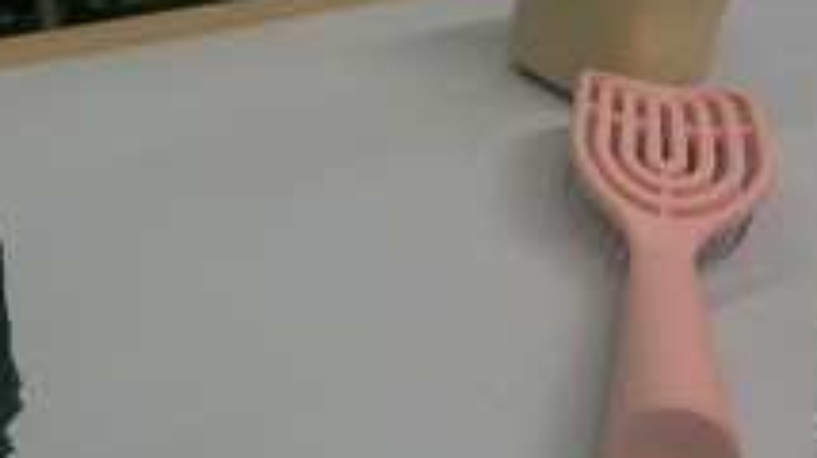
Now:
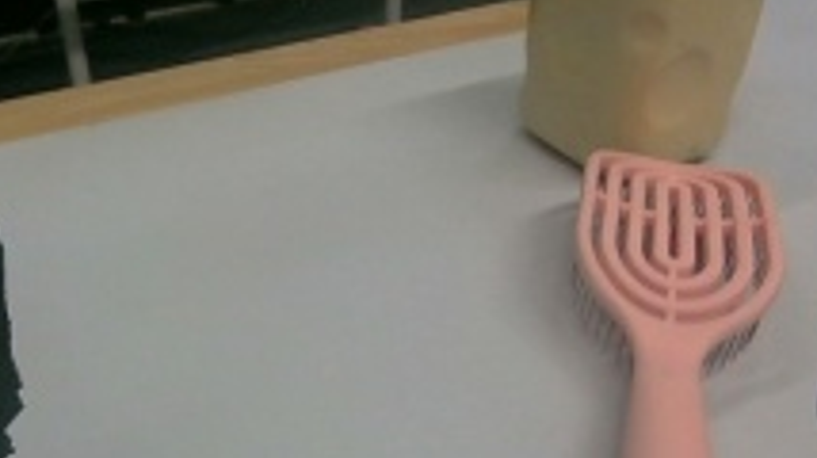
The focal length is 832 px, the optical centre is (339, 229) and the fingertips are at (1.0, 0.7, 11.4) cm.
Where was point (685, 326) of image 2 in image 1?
[679, 219]
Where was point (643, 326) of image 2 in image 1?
[638, 220]
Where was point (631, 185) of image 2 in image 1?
[623, 99]
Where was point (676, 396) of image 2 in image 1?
[672, 279]
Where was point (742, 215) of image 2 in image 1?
[732, 125]
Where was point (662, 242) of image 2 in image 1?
[655, 147]
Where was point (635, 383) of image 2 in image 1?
[631, 271]
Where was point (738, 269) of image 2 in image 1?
[730, 170]
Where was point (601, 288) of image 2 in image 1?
[596, 187]
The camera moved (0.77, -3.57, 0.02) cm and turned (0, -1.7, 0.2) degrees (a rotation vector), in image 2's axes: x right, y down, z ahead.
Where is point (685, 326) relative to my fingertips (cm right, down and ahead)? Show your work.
Match in image 1: (679, 219)
Lens distortion: small
Without the rotation = (679, 219) rotated by (0, 1.7, -0.2) degrees = (708, 218)
Shift in y = 218 - 326 = -108 px
Pixels from centre = 218 - 229 = -11 px
Depth = (focal length * move down - pixels from centre * move ahead) / shift = (832 * (-3.57) - (-11) * 0.02) / (-108) = (-2970.24 - (-0.22)) / (-108) = -2970.02 / (-108) = 27.5 cm
Right of the camera = (x - centre x) * depth / focal length = (685 - 339) * 27.5 / 832 = 11.4 cm
Down from the camera = (y - centre y) * depth / focal length = (326 - 229) * 27.5 / 832 = 3.2 cm
From the fingertips = (right, down, depth) - fingertips = (11.4, 3.2, 27.5) - (1.0, 0.7, 11.4) = (10.4, 2.5, 16.1) cm
Would closing now pinch that exact spot? no
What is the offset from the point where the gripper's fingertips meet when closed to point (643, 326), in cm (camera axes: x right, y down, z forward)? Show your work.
Match in image 1: (638, 220)
Lens distortion: small
Without the rotation = (638, 220) rotated by (0, 1.7, -0.2) degrees = (666, 219)
Shift in y = 219 - 326 = -107 px
Pixels from centre = 219 - 229 = -10 px
Depth = (focal length * move down - pixels from centre * move ahead) / shift = (832 * (-3.57) - (-10) * 0.02) / (-107) = (-2970.24 - (-0.2)) / (-107) = -2970.04 / (-107) = 27.8 cm
Right of the camera = (x - centre x) * depth / focal length = (643 - 339) * 27.8 / 832 = 10.2 cm
Down from the camera = (y - centre y) * depth / focal length = (326 - 229) * 27.8 / 832 = 3.2 cm
From the fingertips = (right, down, depth) - fingertips = (10.2, 3.2, 27.8) - (1.0, 0.7, 11.4) = (9.2, 2.5, 16.4) cm
Would closing now pinch that exact spot? no
